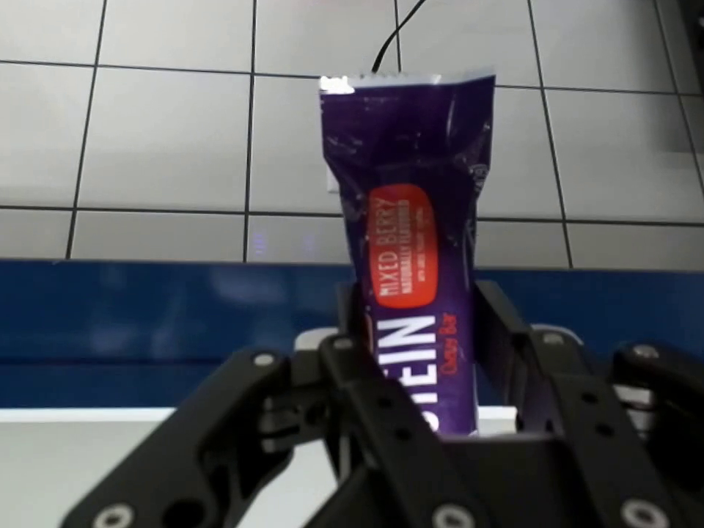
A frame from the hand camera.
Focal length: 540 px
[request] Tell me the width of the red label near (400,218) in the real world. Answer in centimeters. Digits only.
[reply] 1.9
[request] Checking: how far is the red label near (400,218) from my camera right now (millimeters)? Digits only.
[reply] 148
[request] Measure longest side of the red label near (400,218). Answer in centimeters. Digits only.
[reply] 3.5
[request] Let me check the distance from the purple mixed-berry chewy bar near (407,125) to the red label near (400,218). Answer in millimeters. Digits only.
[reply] 25
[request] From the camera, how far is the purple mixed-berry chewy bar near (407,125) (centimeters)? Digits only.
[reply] 14.2
